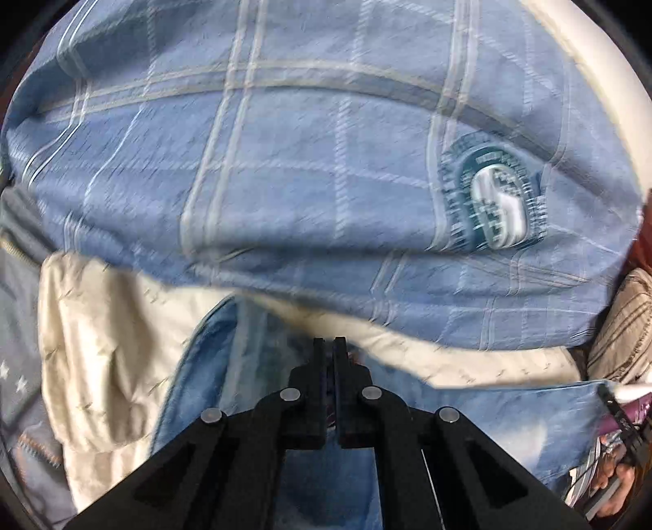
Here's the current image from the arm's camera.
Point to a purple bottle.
The camera can't see the purple bottle from here.
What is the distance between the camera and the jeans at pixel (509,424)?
22.6 centimeters.
